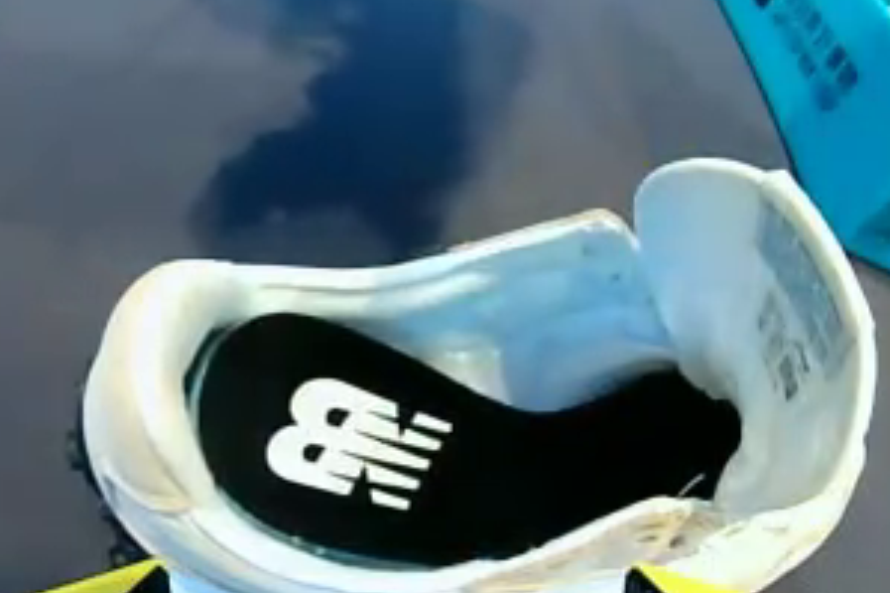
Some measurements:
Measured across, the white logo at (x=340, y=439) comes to 2.7 cm.
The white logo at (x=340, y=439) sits 15.3 cm from the camera.
